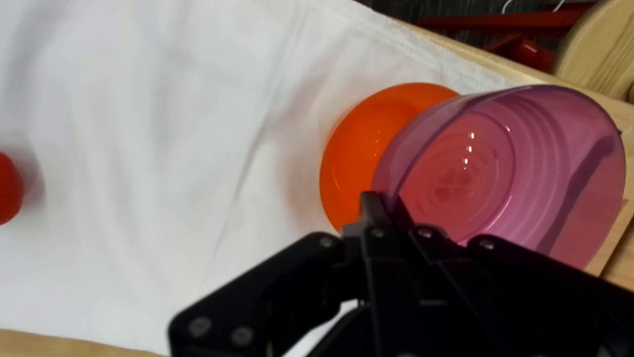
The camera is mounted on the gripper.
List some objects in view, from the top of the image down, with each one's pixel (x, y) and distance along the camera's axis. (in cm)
red chair: [514, 46]; 131.0 cm
wooden chair: [597, 54]; 64.7 cm
white cloth: [163, 150]; 24.9 cm
orange bowl: [352, 152]; 26.3 cm

